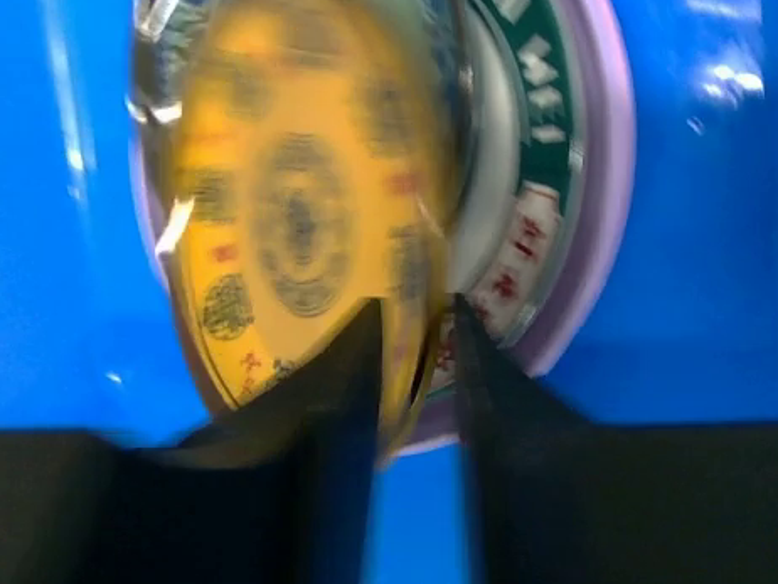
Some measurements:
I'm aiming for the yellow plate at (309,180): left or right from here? Left
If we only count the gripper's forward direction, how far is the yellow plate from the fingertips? 3.9 cm
